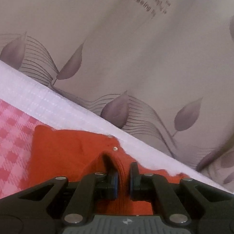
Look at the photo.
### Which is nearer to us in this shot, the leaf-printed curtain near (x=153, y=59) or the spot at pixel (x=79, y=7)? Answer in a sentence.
The spot at pixel (x=79, y=7) is nearer the lens.

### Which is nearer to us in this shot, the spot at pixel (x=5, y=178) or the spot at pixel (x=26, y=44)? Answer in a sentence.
The spot at pixel (x=5, y=178) is nearer the lens.

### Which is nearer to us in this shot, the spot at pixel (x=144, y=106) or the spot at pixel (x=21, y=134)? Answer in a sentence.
The spot at pixel (x=21, y=134) is nearer the lens.

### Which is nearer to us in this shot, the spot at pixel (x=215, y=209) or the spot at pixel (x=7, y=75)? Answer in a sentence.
The spot at pixel (x=215, y=209) is nearer the lens.

